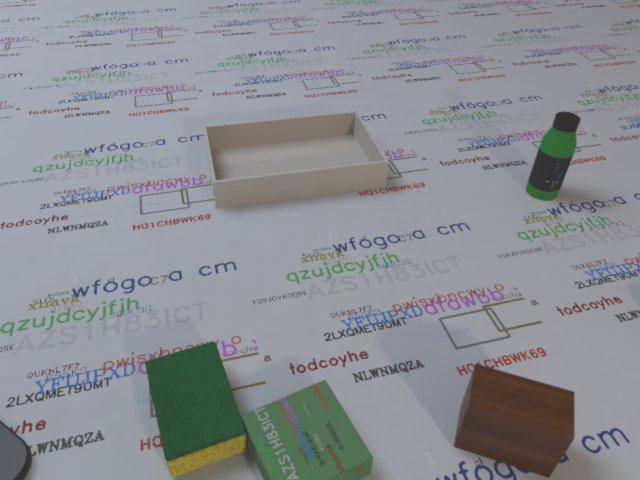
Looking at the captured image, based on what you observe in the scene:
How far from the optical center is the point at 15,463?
0.437 meters

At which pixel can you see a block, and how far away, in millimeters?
(516, 420), 416 millimeters

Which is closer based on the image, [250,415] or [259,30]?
[250,415]

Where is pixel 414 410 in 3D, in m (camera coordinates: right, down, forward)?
(0.085, 0.154, 0.493)

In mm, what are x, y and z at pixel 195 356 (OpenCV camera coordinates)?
(-112, 105, 493)

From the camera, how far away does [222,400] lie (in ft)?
1.507

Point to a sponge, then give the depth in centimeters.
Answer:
(195, 408), 45.3 centimeters

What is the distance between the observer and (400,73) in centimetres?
103.6

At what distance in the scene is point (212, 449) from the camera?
437 millimetres

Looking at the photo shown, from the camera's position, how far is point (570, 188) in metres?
0.763

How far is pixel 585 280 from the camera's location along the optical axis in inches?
24.60

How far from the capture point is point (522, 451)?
438mm

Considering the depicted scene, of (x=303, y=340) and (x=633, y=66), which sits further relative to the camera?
(x=633, y=66)

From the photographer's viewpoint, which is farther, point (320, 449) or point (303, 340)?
point (303, 340)

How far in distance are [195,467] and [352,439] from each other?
0.130 m

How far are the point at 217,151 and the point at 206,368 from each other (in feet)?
1.344

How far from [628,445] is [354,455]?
0.800ft

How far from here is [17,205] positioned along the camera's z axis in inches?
27.72

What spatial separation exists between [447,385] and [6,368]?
0.417 m
